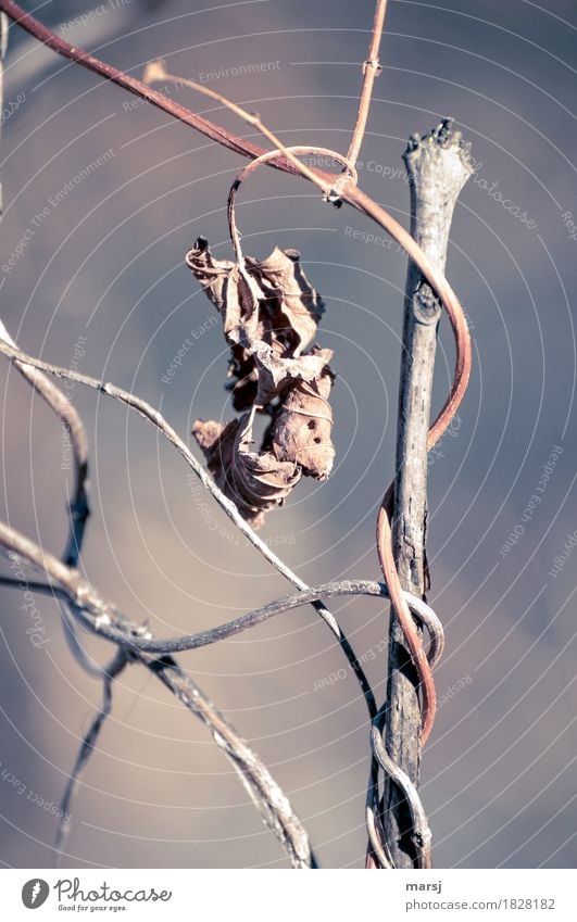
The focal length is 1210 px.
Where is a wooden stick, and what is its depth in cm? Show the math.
Position in the image: (411, 467)
Edge pixels: (394, 863), (433, 130)
Size in the image = √((433 - 394)² + (863 - 130)²) = 734 px
Actual size ≈ 16.5 cm
Distance = focal length × actual size / size in the image = 1210 × 16.5 / 734 = 27.2 cm
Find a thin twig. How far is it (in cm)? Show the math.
Position in the image: (87, 747)
Edge pixels: (57, 867), (122, 647)
Size in the image = √((122 - 57)² + (867 - 647)²) = 229 px
Actual size ≈ 6.7 cm
Distance = focal length × actual size / size in the image = 1210 × 6.7 / 229 = 35.4 cm
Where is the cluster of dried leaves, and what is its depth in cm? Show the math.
Position in the image: (266, 379)
Edge pixels: (258, 260), (262, 522)
Size in the image = √((262 - 258)² + (522 - 260)²) = 262 px
Actual size ≈ 6.4 cm
Distance = focal length × actual size / size in the image = 1210 × 6.4 / 262 = 29.6 cm
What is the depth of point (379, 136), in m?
0.346
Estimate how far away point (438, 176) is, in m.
0.270
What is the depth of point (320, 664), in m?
0.367
